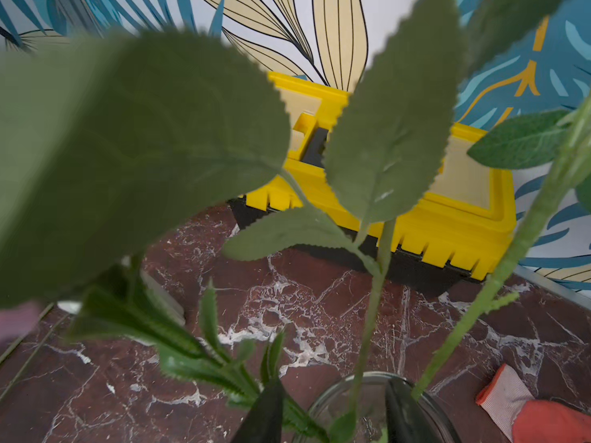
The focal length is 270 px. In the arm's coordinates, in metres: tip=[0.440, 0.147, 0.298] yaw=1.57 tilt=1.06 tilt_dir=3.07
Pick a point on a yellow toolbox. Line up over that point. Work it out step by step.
Yellow toolbox: at (454, 232)
Where the gripper would land: (319, 407)
Error right in the picture ≈ 0.137 m
Error up in the picture ≈ 0.149 m
Picture right, in the arm's axes = (cos(yaw), sin(yaw)) = (cos(1.57), sin(1.57)) = (0.001, 1.000)
Picture up, in the arm's axes = (-sin(yaw), cos(yaw)) = (-1.000, 0.001)
Move = error right × picture right + error up × picture up = 0.137 × (0.001, 1.000) + 0.149 × (-1.000, 0.001) = (-0.149, 0.137) m
New position = tip + move = (0.440, 0.147) + (-0.149, 0.137) = (0.291, 0.284) m
Distance to move = √((-0.149)² + 0.137²) = 0.202 m
Already lined up (within 0.02 m)? 0.202 ≥ 0.02, so no
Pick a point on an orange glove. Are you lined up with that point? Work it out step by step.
Orange glove: at (559, 433)
Where the gripper would land: (319, 407)
Error right in the picture ≈ 0.318 m
Error up in the picture ≈ -0.009 m
Picture right, in the arm's axes = (cos(yaw), sin(yaw)) = (cos(1.57), sin(1.57)) = (0.001, 1.000)
Picture up, in the arm's axes = (-sin(yaw), cos(yaw)) = (-1.000, 0.001)
Move = error right × picture right + error up × picture up = 0.318 × (0.001, 1.000) + (-0.009) × (-1.000, 0.001) = (0.009, 0.318) m
New position = tip + move = (0.440, 0.147) + (0.009, 0.318) = (0.449, 0.465) m
Distance to move = √(0.009² + 0.318²) = 0.318 m
Lined up (within 0.02 m)? 0.318 ≥ 0.02, so no
